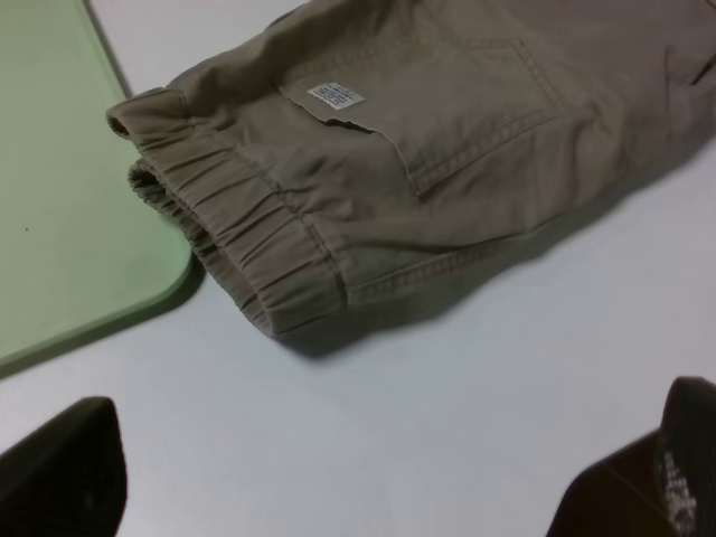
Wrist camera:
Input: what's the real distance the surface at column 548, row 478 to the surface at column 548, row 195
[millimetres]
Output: Roughly 159 millimetres.
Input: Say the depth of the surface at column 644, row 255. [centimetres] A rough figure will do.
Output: Roughly 41 centimetres.
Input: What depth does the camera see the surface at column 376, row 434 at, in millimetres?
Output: Roughly 355 millimetres.
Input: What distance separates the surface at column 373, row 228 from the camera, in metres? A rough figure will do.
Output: Roughly 0.36 metres.
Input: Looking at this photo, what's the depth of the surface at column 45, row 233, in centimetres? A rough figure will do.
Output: Roughly 41 centimetres.
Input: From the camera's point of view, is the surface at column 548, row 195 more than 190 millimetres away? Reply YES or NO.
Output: YES.
